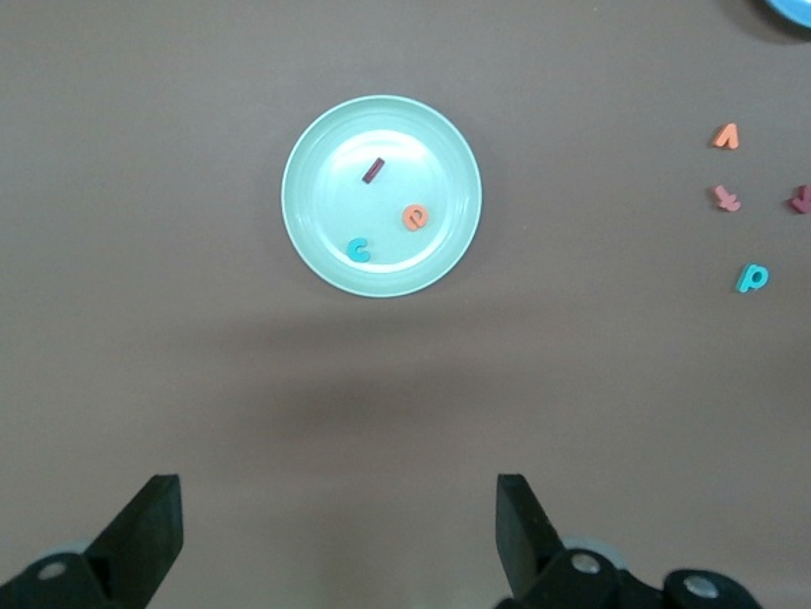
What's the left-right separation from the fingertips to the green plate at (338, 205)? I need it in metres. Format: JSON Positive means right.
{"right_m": -0.028}
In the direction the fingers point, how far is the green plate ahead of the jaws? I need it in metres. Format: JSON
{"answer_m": 0.390}
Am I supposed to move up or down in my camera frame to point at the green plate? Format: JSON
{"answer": "up"}
